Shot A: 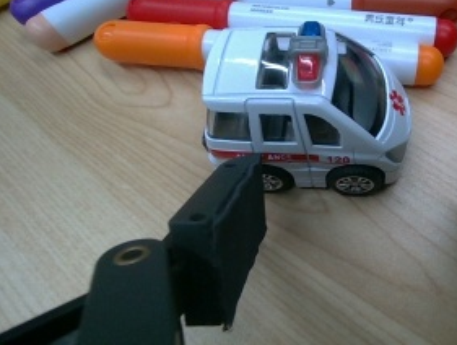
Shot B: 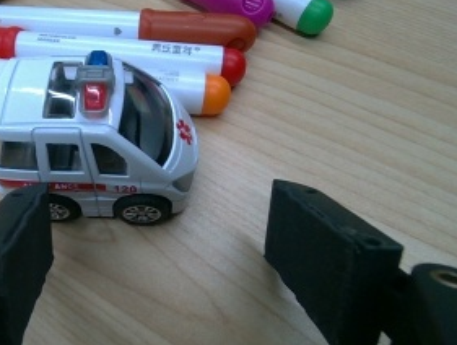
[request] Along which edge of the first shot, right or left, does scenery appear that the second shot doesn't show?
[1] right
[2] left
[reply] 2
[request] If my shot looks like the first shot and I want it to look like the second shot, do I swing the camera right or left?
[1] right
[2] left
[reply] 1
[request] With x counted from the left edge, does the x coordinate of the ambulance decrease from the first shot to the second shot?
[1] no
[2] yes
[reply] 2
